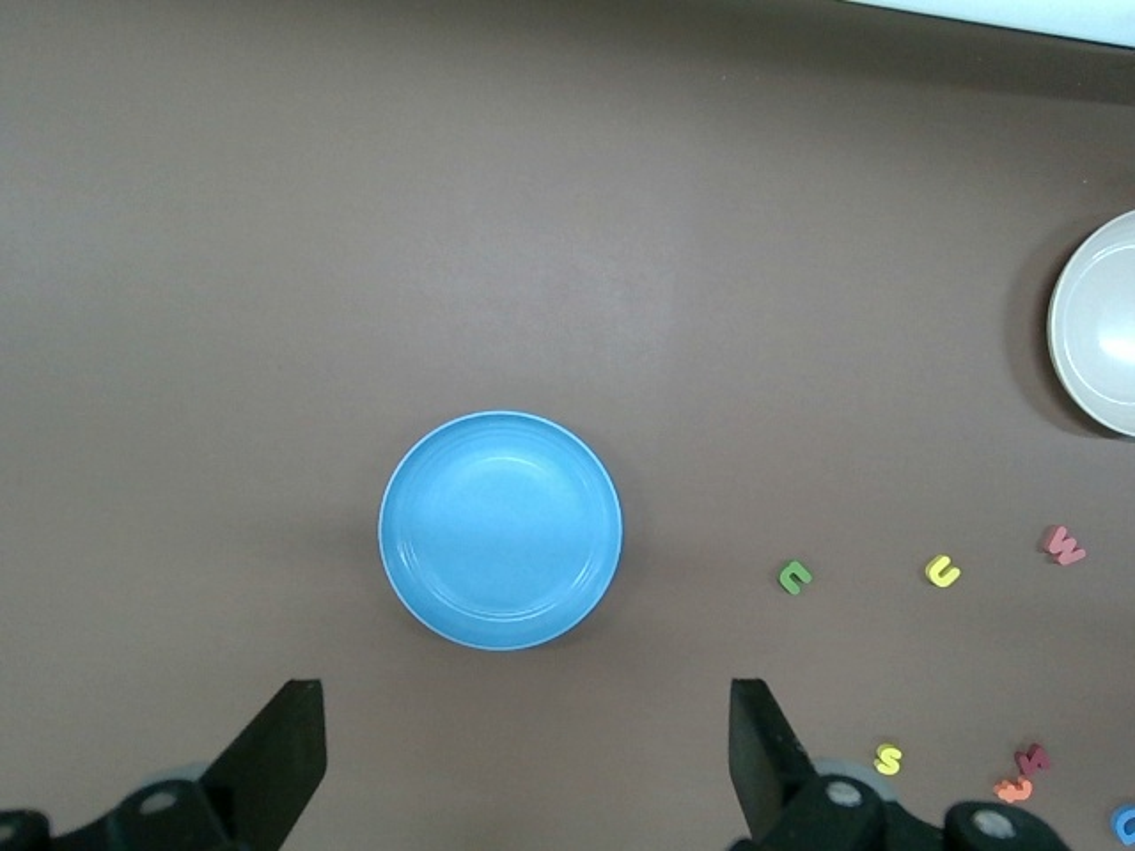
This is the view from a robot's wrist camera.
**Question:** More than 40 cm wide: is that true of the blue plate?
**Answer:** no

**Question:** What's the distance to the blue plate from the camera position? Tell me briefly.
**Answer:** Roughly 58.0 cm.

